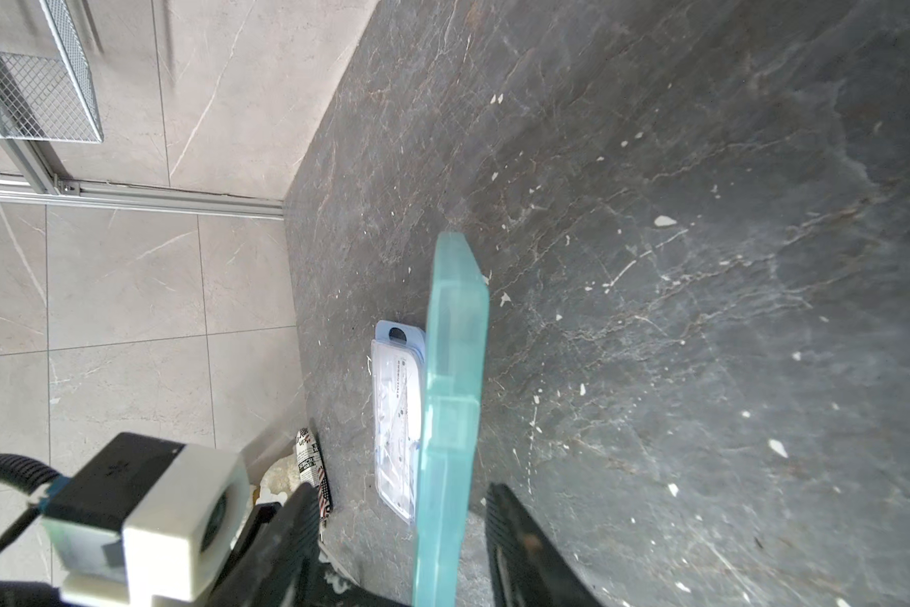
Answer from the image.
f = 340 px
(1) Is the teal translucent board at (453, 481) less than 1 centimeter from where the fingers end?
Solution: no
